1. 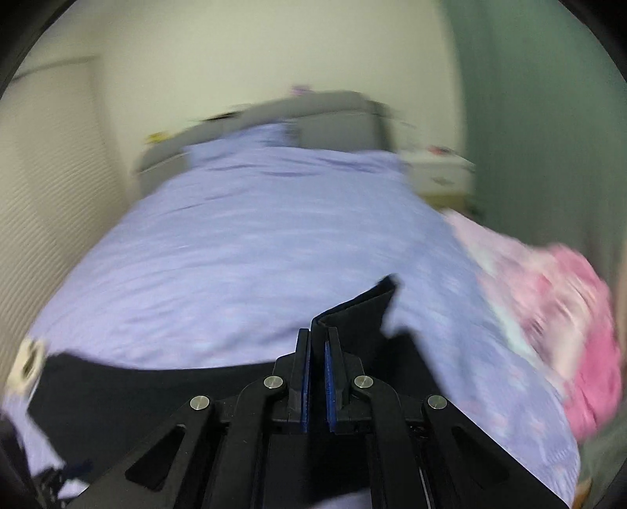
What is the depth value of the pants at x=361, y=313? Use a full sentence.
The camera is separated from the pants at x=361, y=313 by 14.6 cm.

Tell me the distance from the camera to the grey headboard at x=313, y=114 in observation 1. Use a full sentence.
The camera depth at the grey headboard at x=313, y=114 in observation 1 is 119.3 cm.

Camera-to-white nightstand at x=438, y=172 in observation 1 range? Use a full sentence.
Seen from the camera, the white nightstand at x=438, y=172 in observation 1 lies at a depth of 134.4 cm.

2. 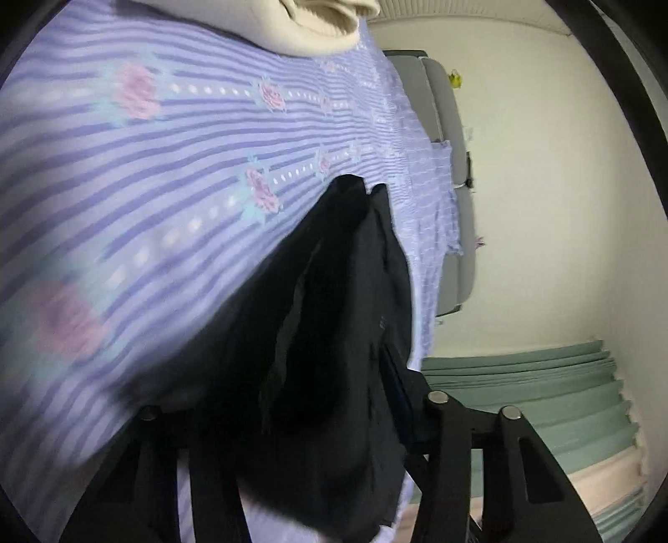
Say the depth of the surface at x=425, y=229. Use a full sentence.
In camera coordinates, the surface at x=425, y=229 has a depth of 107.7 cm.

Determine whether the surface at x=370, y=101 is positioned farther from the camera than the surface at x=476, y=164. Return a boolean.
false

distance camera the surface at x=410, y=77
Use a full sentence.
The estimated depth of the surface at x=410, y=77 from the camera is 106.5 cm.

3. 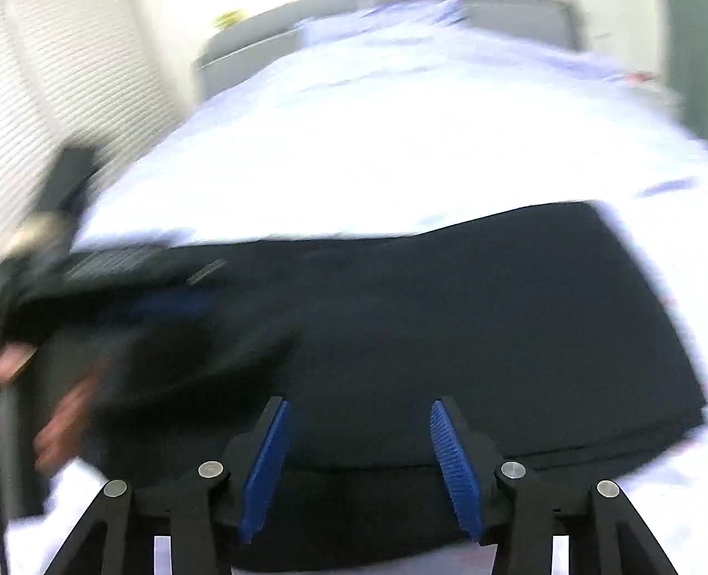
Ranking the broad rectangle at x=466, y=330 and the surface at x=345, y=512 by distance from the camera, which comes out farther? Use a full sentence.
Of the pair the broad rectangle at x=466, y=330 and the surface at x=345, y=512, the one farther out is the broad rectangle at x=466, y=330.

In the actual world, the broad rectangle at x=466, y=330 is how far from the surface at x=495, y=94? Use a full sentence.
The 3D distance between the broad rectangle at x=466, y=330 and the surface at x=495, y=94 comes to 63.0 cm.

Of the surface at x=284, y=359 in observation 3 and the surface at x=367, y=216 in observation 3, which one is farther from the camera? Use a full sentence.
Of the surface at x=367, y=216 in observation 3 and the surface at x=284, y=359 in observation 3, the one with the larger depth is the surface at x=367, y=216 in observation 3.

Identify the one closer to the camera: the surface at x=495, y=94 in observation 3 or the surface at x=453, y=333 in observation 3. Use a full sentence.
Of the surface at x=495, y=94 in observation 3 and the surface at x=453, y=333 in observation 3, the lower depth value goes to the surface at x=453, y=333 in observation 3.

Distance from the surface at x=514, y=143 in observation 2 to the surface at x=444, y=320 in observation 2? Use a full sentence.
The 3D distance between the surface at x=444, y=320 in observation 2 and the surface at x=514, y=143 in observation 2 comes to 163.3 cm.

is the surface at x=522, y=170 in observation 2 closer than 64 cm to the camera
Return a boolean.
false

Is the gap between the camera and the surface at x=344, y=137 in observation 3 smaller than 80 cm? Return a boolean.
true

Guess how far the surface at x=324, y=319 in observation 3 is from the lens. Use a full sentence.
The z-distance from the camera to the surface at x=324, y=319 in observation 3 is 24.2 cm.

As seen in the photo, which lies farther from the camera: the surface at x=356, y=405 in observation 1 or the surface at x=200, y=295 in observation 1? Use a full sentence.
Of the surface at x=356, y=405 in observation 1 and the surface at x=200, y=295 in observation 1, the more remote from the camera is the surface at x=200, y=295 in observation 1.

